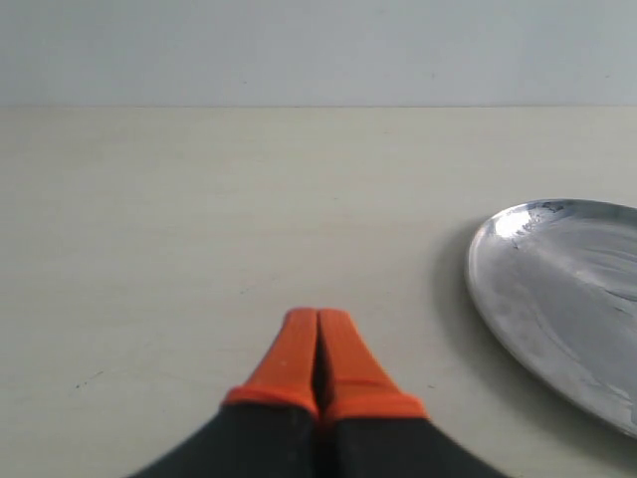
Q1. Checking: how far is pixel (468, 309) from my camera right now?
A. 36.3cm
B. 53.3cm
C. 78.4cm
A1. A. 36.3cm

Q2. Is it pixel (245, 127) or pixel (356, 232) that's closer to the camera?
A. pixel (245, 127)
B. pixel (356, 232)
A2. B. pixel (356, 232)

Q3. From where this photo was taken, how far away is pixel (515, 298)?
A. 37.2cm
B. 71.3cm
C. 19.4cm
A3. A. 37.2cm

